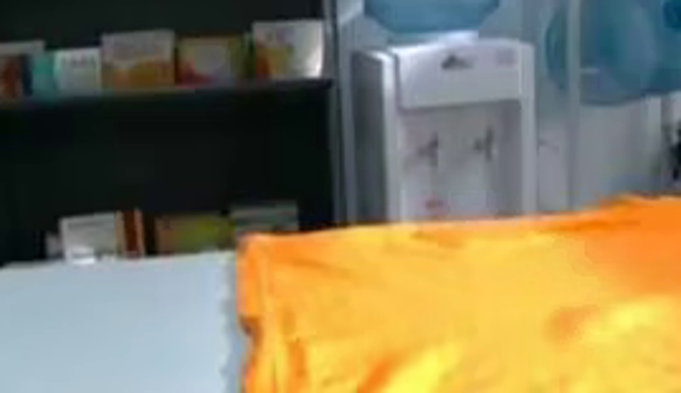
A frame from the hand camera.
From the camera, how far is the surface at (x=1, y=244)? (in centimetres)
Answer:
184.8
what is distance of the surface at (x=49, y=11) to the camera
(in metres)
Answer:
1.768
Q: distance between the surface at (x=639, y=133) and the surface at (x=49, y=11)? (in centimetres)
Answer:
139.4
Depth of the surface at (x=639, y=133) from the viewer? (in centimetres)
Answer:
204.7
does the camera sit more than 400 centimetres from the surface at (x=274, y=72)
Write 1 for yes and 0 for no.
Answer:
0
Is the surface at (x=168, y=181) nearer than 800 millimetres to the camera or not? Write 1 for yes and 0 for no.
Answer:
0
